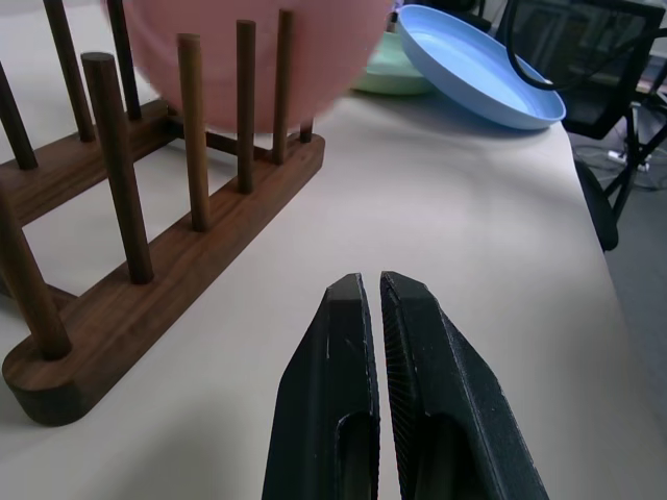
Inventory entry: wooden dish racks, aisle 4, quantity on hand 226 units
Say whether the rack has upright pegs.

Yes, it does.

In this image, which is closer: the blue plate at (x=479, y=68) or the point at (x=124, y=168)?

point at (x=124, y=168)

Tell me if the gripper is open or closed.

Nearly fully closed.

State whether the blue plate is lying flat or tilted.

Tilted.

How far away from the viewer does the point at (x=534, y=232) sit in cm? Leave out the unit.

25.8

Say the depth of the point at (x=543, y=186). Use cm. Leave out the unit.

31.0

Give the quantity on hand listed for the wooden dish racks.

The quantity on hand is 226 units.

